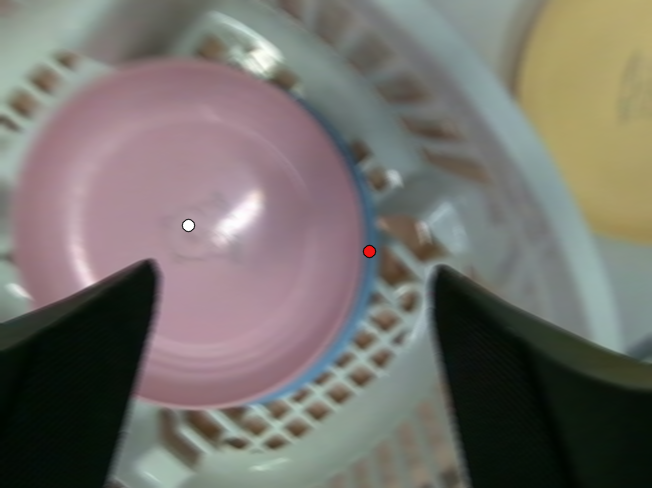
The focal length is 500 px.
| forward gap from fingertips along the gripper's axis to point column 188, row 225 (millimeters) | 99 |
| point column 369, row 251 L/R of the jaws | right |
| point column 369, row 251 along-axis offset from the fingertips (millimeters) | 83 |
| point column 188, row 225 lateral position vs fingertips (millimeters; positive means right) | -68 |
